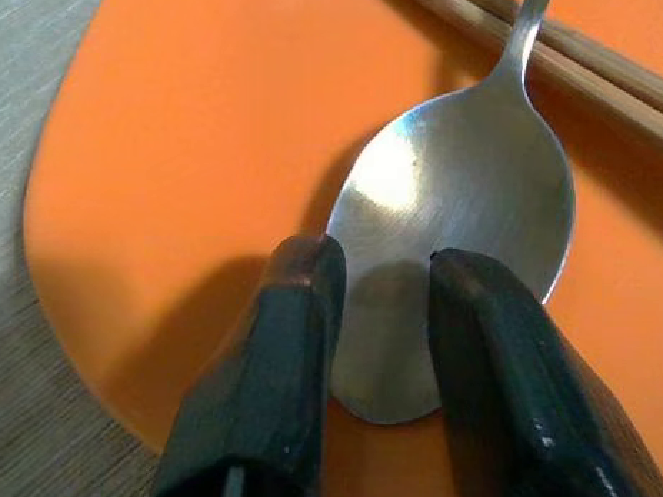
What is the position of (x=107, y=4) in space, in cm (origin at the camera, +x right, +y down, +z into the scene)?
(-6.1, -6.7, 15.5)

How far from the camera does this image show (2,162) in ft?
0.479

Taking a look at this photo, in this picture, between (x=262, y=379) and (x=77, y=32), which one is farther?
(x=77, y=32)

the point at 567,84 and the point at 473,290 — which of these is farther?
the point at 567,84

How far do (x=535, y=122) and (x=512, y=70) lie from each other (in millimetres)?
13

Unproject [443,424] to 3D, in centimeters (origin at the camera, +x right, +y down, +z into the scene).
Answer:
(1.7, 2.7, 9.0)

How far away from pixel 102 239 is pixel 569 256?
0.309ft

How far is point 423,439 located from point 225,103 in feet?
0.285

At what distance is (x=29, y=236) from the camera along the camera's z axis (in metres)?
0.125

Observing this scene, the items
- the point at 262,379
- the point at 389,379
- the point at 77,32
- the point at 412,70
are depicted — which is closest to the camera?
the point at 262,379

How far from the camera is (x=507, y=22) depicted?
12.3cm

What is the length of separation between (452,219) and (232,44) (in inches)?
2.88

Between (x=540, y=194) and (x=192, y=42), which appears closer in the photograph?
(x=540, y=194)

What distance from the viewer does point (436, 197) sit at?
11.6cm

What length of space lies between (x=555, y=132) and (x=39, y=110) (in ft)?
0.422

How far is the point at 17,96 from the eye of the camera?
15.5cm

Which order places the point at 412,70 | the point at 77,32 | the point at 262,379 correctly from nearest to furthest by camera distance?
the point at 262,379
the point at 412,70
the point at 77,32

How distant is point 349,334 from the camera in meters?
0.108

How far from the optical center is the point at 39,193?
0.130 metres

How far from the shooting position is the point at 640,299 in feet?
0.333

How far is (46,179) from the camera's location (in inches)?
5.20

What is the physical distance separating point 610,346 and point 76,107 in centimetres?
12.9

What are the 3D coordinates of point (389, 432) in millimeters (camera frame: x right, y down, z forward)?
(10, 30, 97)
